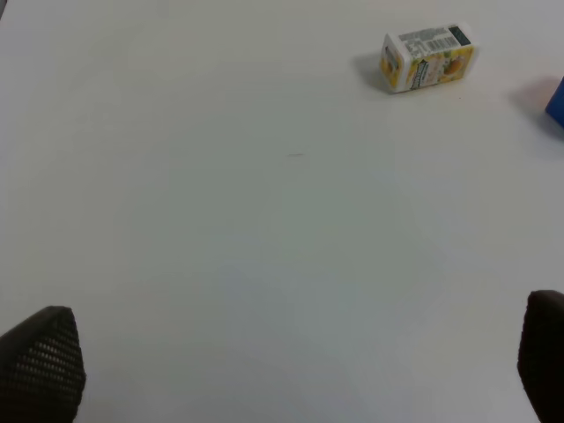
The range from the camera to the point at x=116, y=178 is 0.446 m.
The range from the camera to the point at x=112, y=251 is 0.407 m.
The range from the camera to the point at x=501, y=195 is 0.438 m.
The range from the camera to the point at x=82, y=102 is 0.493 m.
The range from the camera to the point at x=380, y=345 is 0.366 m.
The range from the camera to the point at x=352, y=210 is 0.429 m.
